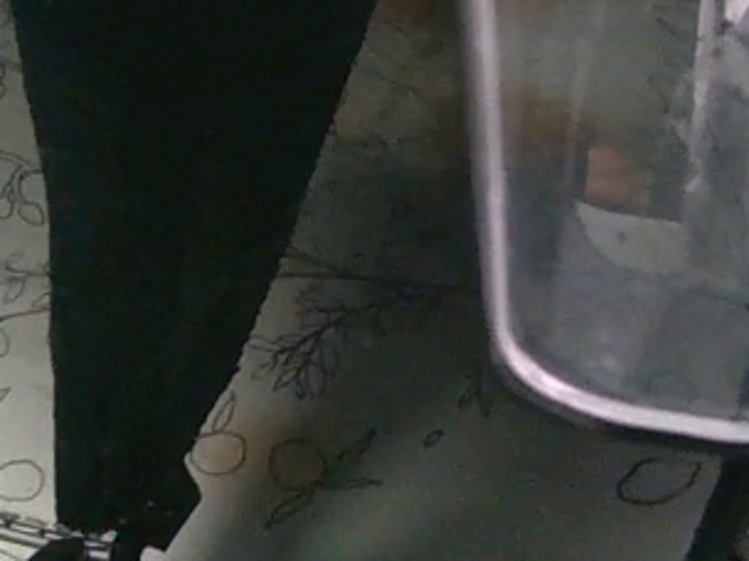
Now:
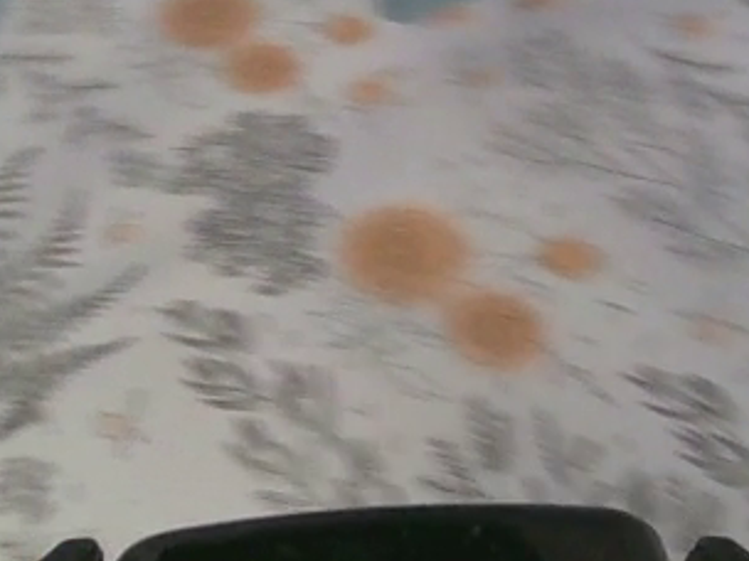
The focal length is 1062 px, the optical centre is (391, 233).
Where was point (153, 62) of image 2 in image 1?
out of view
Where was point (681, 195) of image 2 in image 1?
out of view
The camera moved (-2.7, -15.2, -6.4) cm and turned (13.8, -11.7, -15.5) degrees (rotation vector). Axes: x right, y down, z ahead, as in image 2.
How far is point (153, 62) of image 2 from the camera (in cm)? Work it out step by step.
In image 1: out of view, so can't triangulate
Depth ~ 40.6 cm
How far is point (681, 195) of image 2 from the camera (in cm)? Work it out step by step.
In image 1: out of view, so can't triangulate
Depth ~ 35.9 cm
